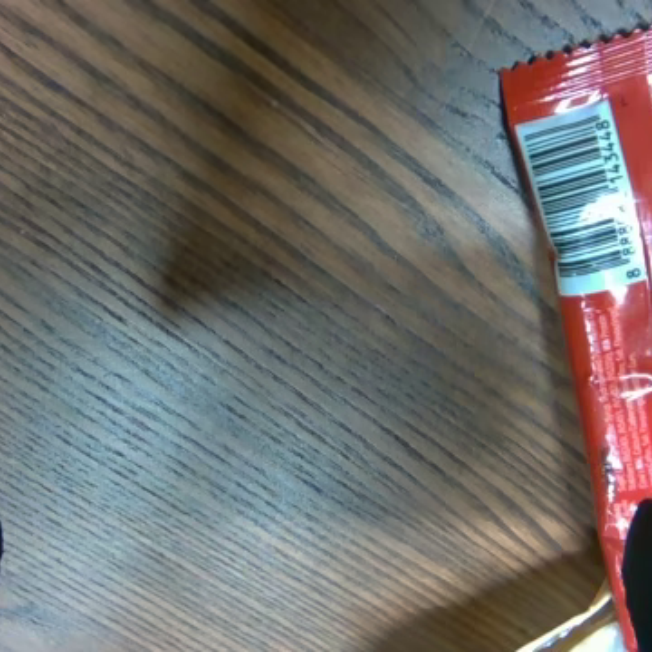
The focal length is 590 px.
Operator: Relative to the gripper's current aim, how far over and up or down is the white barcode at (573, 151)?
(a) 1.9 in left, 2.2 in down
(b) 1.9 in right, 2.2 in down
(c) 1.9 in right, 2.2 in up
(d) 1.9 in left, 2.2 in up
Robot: c
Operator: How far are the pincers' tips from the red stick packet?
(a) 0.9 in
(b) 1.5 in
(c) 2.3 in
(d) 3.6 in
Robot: d
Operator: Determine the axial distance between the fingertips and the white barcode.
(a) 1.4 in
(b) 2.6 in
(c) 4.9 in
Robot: a
